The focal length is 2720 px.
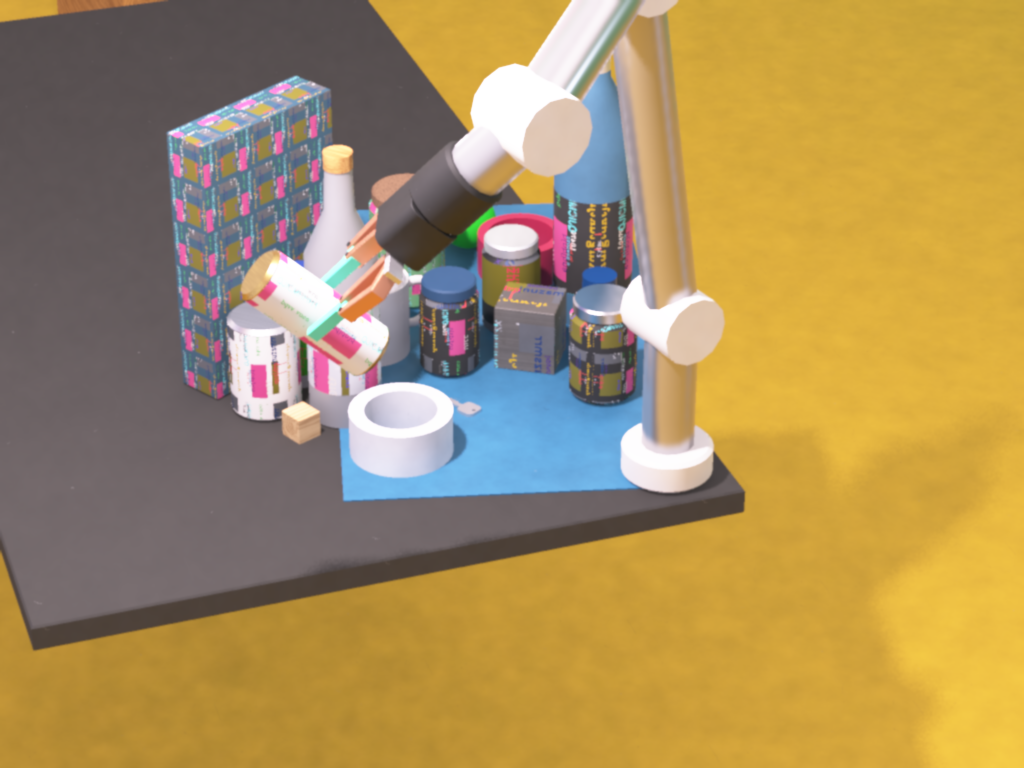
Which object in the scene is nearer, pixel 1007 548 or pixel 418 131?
pixel 418 131

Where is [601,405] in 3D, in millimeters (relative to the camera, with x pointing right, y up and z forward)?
(95, -23, 2875)

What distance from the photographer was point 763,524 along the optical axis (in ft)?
13.02

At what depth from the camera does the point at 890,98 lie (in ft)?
17.16

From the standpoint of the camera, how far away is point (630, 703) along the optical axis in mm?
3604

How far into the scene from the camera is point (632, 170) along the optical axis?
2557mm

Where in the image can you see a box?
(530,327)

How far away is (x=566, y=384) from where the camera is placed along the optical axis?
9.554 ft

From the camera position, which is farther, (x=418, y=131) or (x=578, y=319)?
(x=418, y=131)

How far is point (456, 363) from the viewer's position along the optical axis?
2909 millimetres

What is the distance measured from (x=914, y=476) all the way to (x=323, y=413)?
4.879ft

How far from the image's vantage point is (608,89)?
9.504 feet

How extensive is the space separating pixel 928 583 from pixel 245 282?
1697mm

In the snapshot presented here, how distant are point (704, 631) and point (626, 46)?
143.4 cm

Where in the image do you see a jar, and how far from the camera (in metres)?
[601,347], 2.833 metres

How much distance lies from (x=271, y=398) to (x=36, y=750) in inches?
35.47

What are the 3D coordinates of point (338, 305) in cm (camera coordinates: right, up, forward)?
(-15.2, 6.9, 237.6)

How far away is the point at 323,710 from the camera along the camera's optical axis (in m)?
3.59

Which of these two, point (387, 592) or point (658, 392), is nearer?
point (658, 392)
